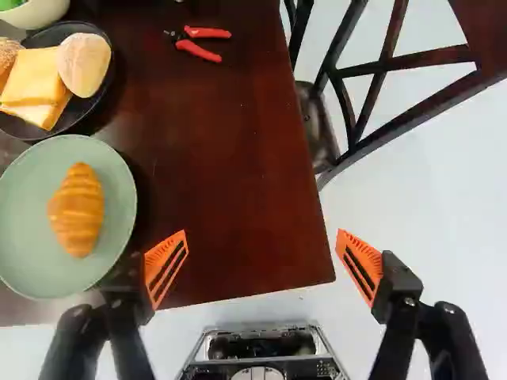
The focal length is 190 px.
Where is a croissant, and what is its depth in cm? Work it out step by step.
Location: (76, 205)
Edge pixels: (64, 247), (90, 167)
Apparent size = √((90 − 64)² + (247 − 167)²) = 84 px
True size ≈ 12.0 cm
Depth = focal length × true size ÷ apparent size = 190 × 12.0 ÷ 84 = 27.1 cm
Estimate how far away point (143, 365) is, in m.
0.079
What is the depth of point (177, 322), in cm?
91.5
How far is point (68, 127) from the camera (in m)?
0.300
